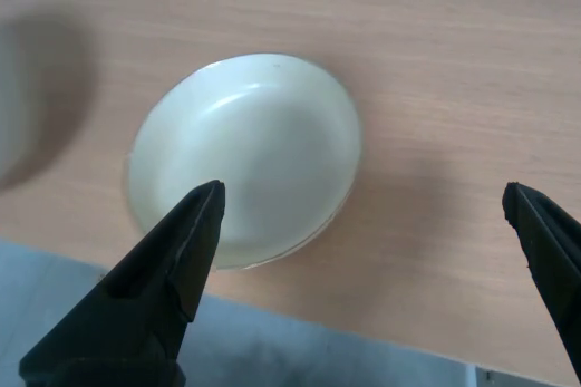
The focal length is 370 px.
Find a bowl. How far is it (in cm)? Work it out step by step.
Position in the image: (253, 126)
Endpoints: (151, 109), (342, 204)
Apparent size = √((342 − 151)² + (204 − 109)²) = 213 px
Actual size ≈ 12.9 cm
Depth = focal length × actual size / apparent size = 370 × 12.9 / 213 = 22.4 cm
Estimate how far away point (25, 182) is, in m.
0.24
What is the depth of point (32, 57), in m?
0.29
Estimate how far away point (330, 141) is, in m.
0.23
